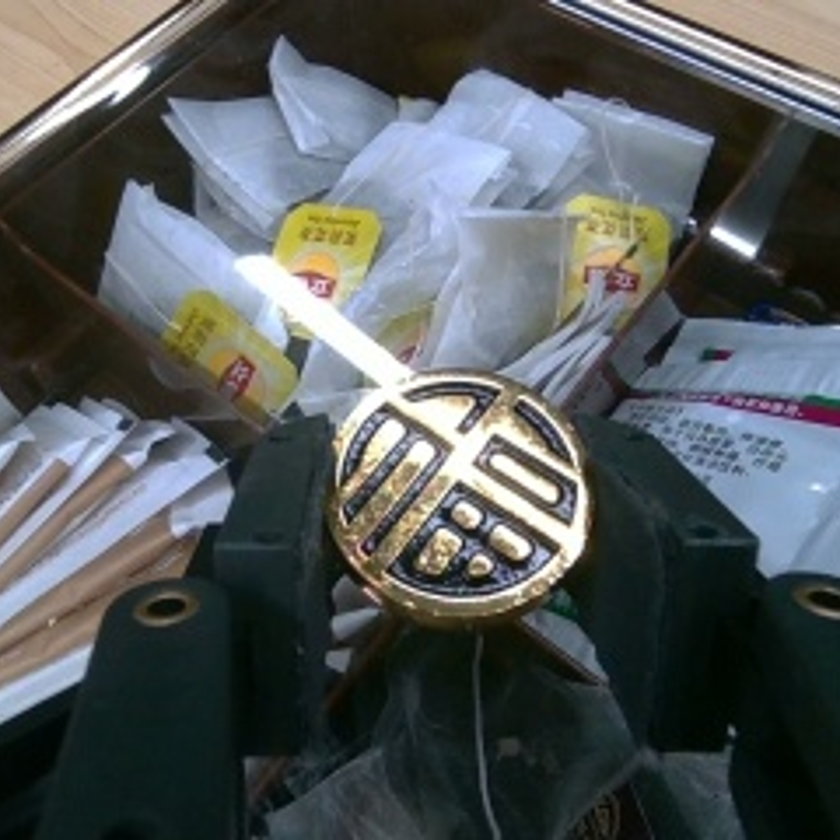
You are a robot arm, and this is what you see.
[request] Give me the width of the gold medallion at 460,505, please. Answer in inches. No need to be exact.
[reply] 1 in
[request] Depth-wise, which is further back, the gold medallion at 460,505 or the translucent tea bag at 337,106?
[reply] The translucent tea bag
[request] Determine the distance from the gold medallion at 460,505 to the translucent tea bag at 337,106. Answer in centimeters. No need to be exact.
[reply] 15 cm
